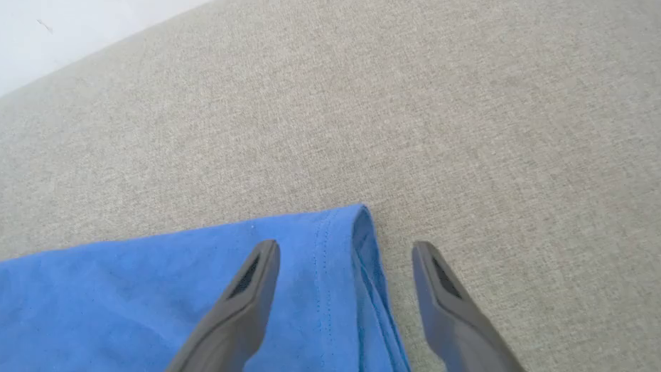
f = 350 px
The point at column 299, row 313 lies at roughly 0.153 m from the camera.
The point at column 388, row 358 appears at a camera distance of 0.141 m.
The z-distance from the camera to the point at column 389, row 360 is 0.143 m.
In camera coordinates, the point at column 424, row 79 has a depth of 0.225 m.
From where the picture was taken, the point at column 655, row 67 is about 0.197 m away.
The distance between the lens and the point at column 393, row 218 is 0.185 m.
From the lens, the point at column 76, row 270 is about 0.200 m away.
